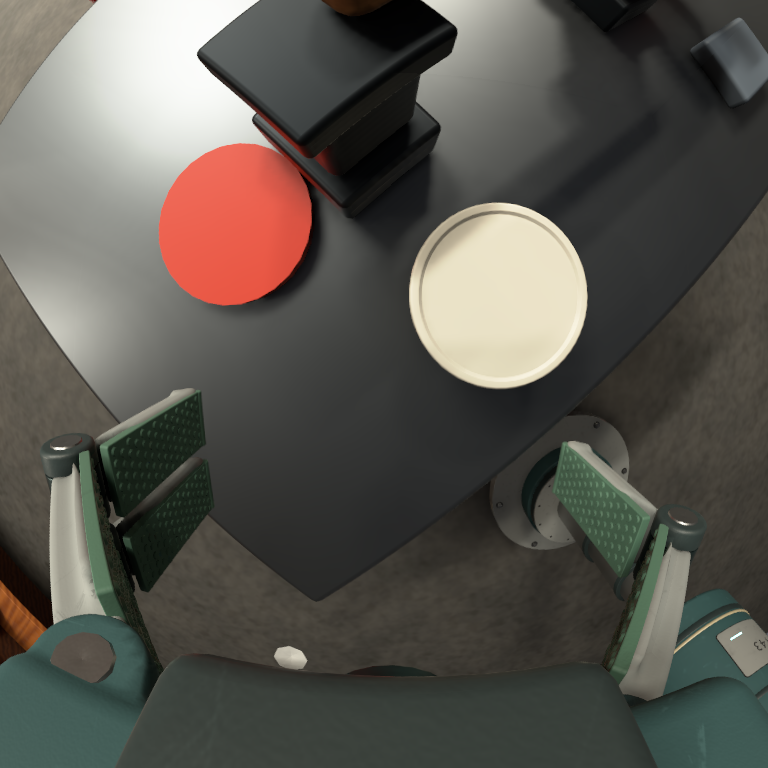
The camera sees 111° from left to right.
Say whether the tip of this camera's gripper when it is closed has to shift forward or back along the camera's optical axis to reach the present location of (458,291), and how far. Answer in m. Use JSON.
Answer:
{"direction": "forward", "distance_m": 0.054}

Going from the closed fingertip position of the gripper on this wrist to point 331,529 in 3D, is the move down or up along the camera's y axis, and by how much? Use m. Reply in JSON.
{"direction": "down", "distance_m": 0.100}

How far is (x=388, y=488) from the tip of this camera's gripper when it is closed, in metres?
0.18

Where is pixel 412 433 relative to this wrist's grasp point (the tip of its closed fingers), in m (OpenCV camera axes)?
(0.024, 0.005, 0.154)

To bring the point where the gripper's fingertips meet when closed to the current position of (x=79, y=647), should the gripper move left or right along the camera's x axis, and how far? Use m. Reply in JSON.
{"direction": "left", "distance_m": 0.041}

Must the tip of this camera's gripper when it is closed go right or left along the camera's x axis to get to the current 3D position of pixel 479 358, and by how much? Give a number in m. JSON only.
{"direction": "right", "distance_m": 0.059}

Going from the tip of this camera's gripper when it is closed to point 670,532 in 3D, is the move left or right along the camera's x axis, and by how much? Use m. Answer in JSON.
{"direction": "right", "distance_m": 0.091}

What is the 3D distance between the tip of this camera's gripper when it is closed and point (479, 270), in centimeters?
12.8

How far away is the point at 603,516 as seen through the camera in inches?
5.03

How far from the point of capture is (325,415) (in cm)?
32.2

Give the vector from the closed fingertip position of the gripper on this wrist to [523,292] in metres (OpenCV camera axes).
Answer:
(0.085, -0.091, 0.053)

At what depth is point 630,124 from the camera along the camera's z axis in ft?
0.84

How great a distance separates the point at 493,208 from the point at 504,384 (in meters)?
0.11

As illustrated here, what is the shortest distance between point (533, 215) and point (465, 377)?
0.356ft

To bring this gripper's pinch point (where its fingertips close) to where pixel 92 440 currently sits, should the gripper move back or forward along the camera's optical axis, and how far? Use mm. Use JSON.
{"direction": "back", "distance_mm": 72}

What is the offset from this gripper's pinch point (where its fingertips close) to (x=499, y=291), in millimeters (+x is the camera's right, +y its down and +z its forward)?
(70, -91, 54)

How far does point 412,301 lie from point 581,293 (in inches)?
4.25

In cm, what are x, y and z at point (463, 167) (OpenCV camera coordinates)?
(6.2, -16.8, 27.2)

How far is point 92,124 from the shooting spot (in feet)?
0.82

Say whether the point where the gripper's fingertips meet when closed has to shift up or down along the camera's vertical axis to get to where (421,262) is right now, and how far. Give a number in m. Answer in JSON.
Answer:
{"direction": "up", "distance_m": 0.105}
